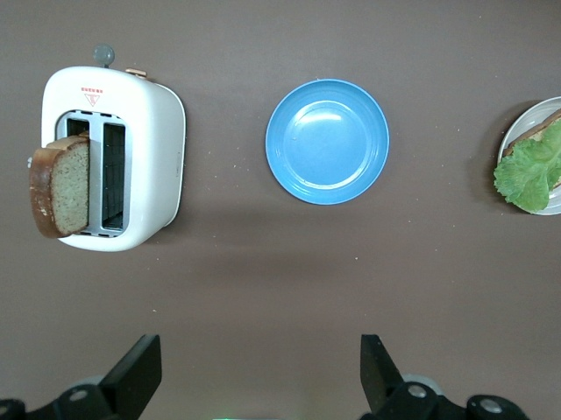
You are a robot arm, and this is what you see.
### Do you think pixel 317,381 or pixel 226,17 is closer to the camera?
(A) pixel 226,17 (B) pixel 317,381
(A) pixel 226,17

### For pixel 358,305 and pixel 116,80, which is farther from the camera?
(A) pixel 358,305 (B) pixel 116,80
(A) pixel 358,305

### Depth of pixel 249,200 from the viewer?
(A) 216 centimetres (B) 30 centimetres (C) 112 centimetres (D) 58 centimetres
(D) 58 centimetres

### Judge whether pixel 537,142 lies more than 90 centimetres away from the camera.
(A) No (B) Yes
(A) No

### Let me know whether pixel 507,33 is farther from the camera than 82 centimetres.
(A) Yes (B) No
(B) No

